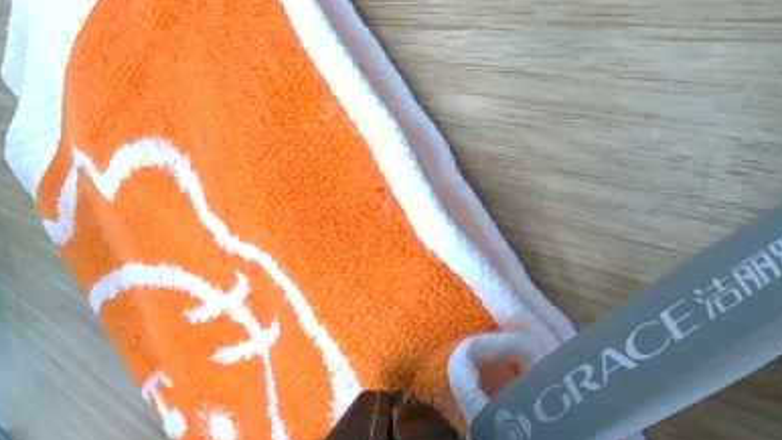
With respect to the gripper tips, the lateral displacement of the grey tag is 3.9 cm right.
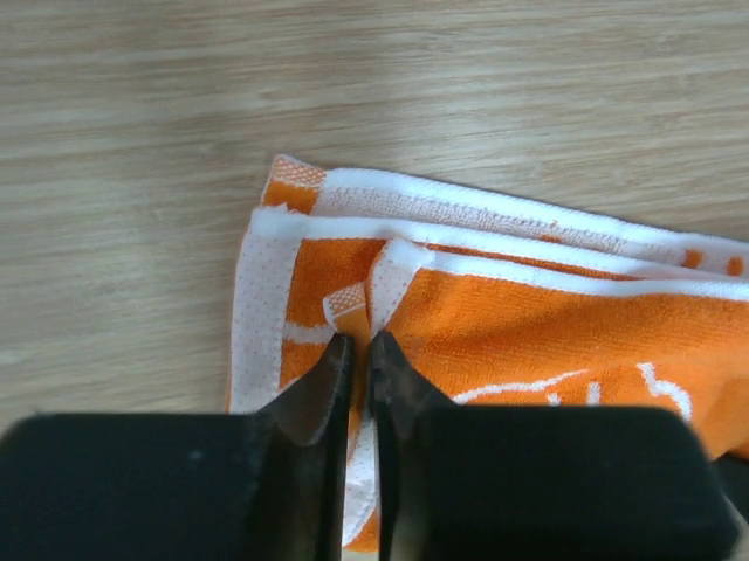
With respect to the gripper tips, the lateral displacement of the white-edged layers seen at (357,316) is 0.2 cm left.
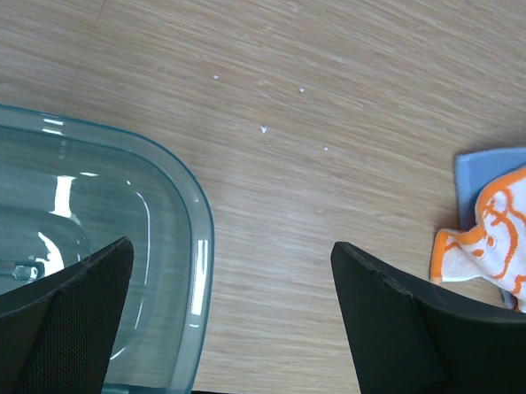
With respect to the gripper tips, the lateral displacement of the translucent blue-green plastic tray seen at (191,213) is 3.3 cm left.
